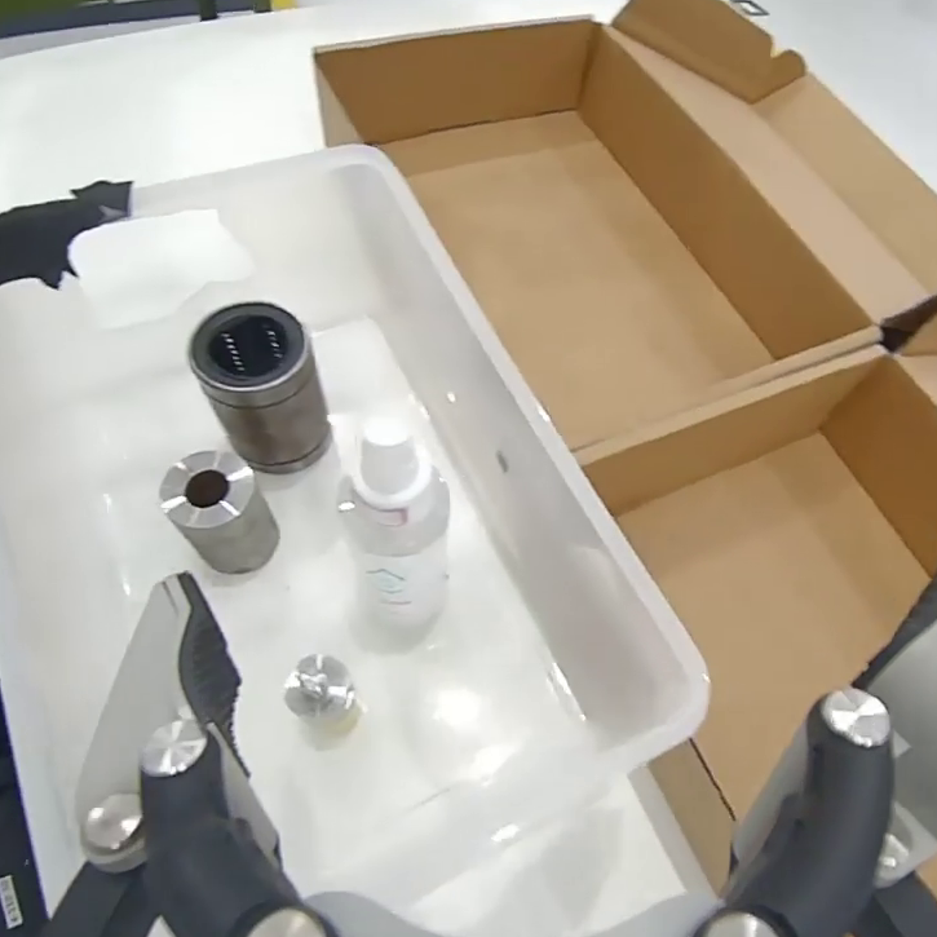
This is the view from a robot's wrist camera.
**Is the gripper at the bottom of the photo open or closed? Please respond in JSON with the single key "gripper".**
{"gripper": "open"}

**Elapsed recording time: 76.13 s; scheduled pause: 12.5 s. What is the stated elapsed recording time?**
76.13 s

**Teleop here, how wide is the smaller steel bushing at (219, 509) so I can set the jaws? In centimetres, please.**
3

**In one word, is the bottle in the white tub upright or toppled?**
Upright

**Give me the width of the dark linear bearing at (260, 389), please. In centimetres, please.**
5

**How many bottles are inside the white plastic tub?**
One bottle

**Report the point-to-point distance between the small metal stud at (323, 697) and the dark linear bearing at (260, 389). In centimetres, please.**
13

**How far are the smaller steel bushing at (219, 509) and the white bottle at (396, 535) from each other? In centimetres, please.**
10

